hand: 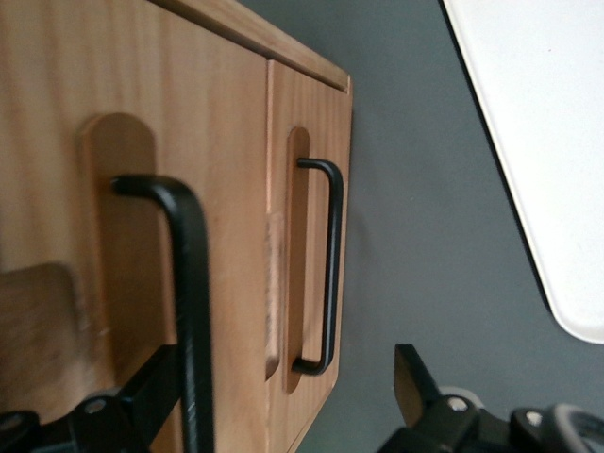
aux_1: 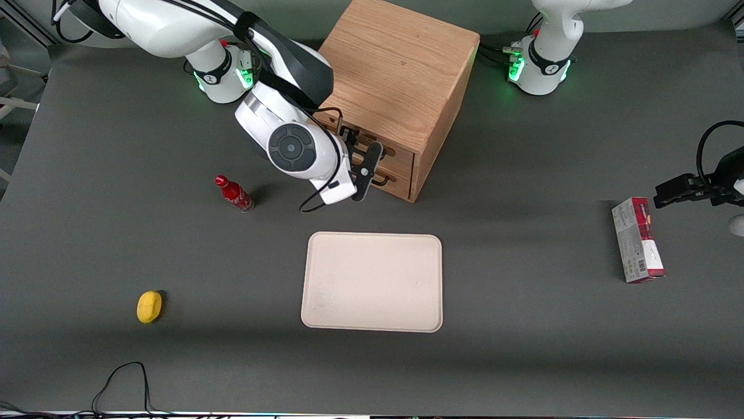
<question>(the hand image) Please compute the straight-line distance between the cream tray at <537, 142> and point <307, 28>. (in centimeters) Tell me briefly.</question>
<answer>About 24.3 centimetres apart.</answer>
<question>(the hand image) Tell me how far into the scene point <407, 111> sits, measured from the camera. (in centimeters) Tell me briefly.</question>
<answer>Approximately 34.6 centimetres.</answer>
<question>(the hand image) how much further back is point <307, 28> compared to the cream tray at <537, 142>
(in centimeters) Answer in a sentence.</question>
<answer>It's 6.0 centimetres deeper.</answer>
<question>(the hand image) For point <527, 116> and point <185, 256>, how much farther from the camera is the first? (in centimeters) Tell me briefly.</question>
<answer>About 18.3 centimetres further away.</answer>
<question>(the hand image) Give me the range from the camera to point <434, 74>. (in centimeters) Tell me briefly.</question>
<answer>About 32.9 centimetres from the camera.</answer>
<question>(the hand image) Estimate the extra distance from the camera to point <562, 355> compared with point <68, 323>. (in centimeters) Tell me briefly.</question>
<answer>Approximately 20.6 centimetres.</answer>
